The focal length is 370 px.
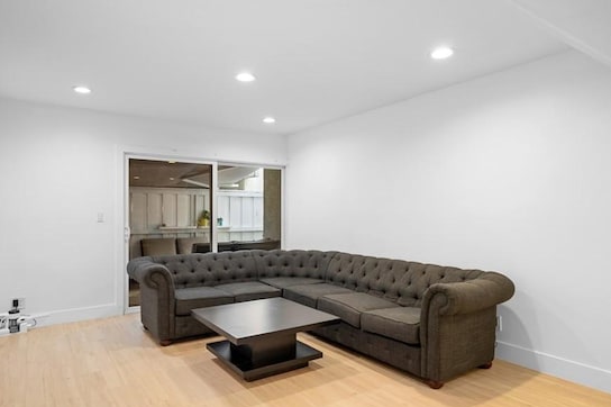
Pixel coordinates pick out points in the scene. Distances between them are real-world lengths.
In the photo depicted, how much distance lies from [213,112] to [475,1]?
125 inches

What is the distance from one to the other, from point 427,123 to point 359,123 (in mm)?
1029

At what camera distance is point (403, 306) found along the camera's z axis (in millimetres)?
3521

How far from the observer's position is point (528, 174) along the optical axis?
3226 millimetres

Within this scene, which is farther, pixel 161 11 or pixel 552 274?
pixel 552 274

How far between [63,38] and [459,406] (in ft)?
12.3

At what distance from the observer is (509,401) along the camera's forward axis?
2.60m

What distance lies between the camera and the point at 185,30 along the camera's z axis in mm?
2537

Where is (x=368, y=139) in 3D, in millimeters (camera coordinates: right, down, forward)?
(784, -789, 4725)

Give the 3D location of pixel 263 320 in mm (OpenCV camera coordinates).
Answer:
(-344, 951, 2983)

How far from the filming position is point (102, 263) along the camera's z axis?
14.7 feet

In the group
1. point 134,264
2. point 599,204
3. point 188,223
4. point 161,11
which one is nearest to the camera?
point 161,11

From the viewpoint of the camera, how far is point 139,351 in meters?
3.35

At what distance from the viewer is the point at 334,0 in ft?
7.33

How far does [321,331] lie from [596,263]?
92.5 inches

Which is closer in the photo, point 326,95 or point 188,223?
point 326,95

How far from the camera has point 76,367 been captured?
2.98 m

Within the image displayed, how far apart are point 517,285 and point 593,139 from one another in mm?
1268

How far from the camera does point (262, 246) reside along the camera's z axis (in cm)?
594

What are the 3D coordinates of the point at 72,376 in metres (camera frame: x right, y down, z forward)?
(-1.84, 1.36, 2.82)

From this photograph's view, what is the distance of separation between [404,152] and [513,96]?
121cm

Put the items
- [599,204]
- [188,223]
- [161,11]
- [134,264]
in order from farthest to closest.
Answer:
[188,223] → [134,264] → [599,204] → [161,11]
